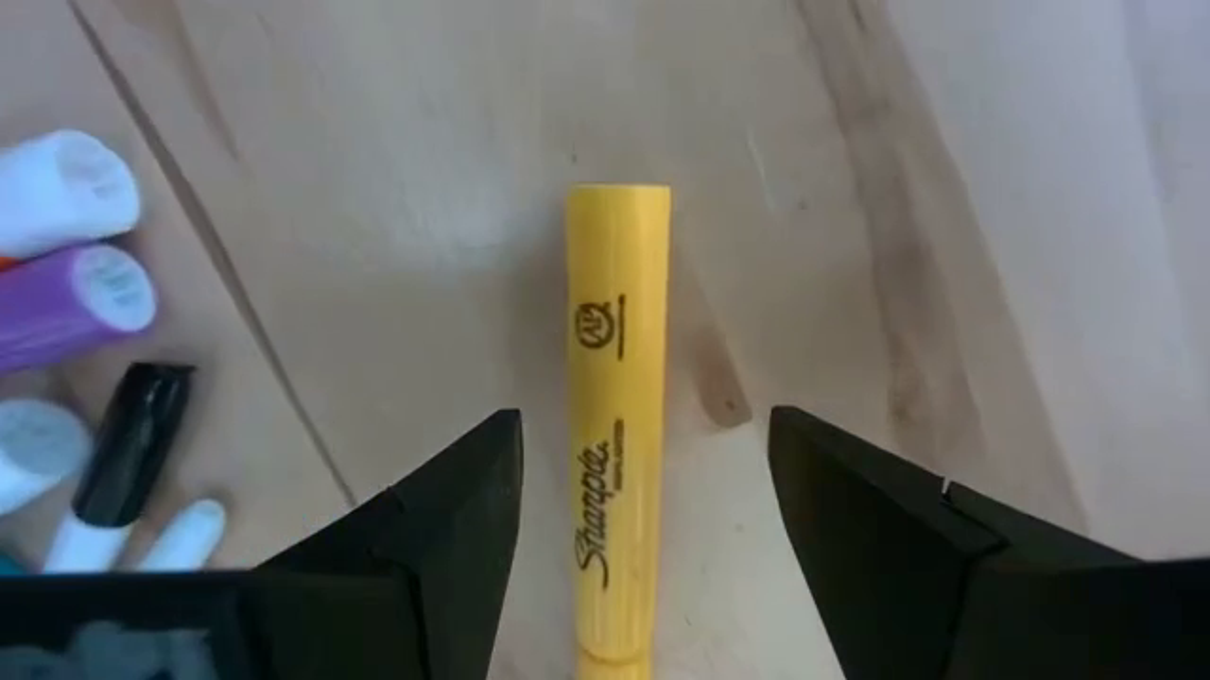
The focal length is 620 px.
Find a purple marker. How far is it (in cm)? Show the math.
Position in the image: (78, 295)
Opposite edges: (51, 256), (84, 350)
Apparent size = √((84 − 51)² + (350 − 256)²) = 100 px
Real size ≈ 1.7 cm
Distance = focal length × real size ÷ apparent size = 620 × 1.7 ÷ 100 = 10.5 cm
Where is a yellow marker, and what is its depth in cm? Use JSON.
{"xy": [619, 214], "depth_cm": 10.2}
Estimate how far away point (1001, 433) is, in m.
0.129
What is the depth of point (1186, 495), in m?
0.132
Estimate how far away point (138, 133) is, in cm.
11.5
